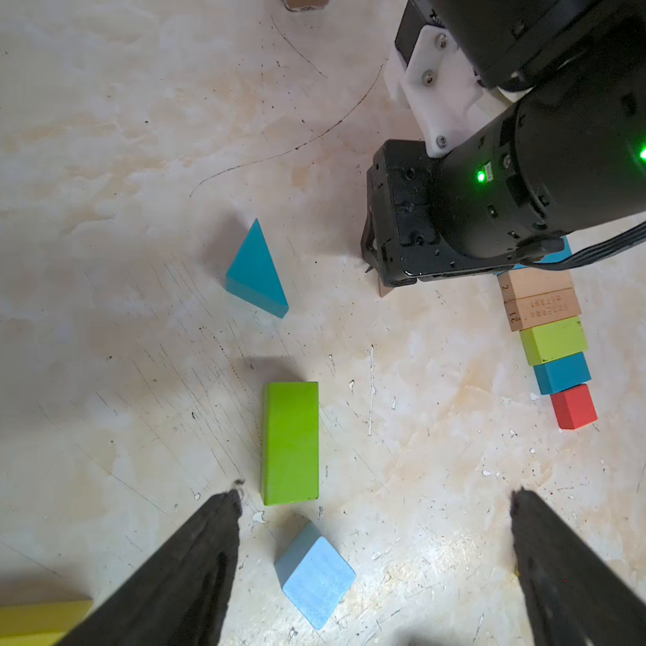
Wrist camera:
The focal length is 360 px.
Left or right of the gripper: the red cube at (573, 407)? I'm going with right.
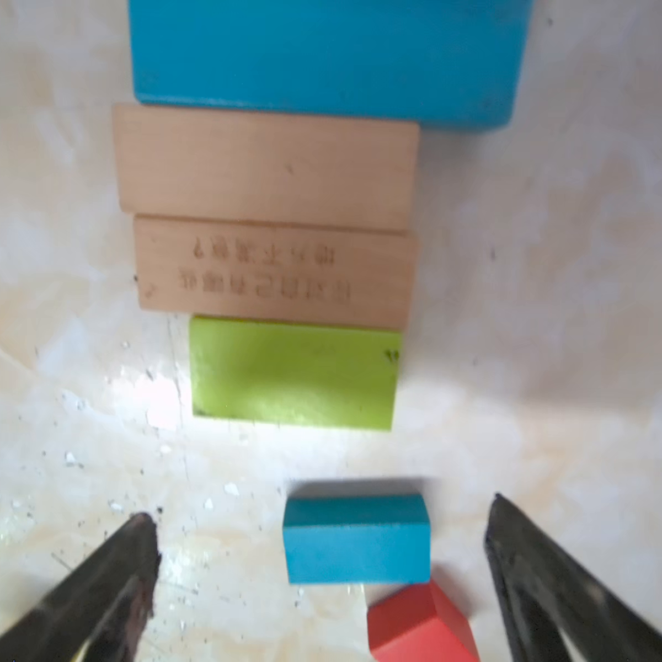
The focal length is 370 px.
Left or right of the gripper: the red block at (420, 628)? I'm going with right.
